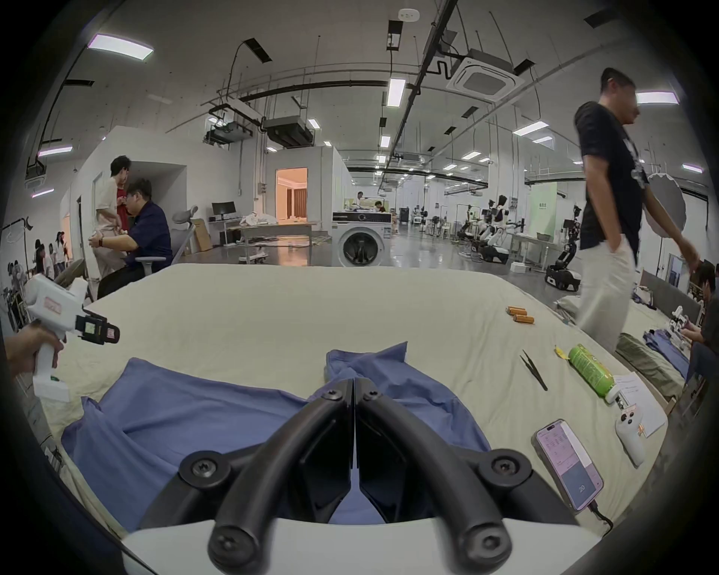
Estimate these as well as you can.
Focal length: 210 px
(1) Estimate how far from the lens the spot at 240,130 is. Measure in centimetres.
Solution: The camera is 429.0cm from the spot at 240,130.
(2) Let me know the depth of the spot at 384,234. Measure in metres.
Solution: 2.035m or so.
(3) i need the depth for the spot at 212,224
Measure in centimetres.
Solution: 498.5cm from the camera.
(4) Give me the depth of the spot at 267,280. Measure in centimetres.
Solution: About 83.4cm from the camera.
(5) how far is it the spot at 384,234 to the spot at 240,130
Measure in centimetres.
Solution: roughly 579.5cm
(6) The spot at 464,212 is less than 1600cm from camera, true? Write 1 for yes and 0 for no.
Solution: 1
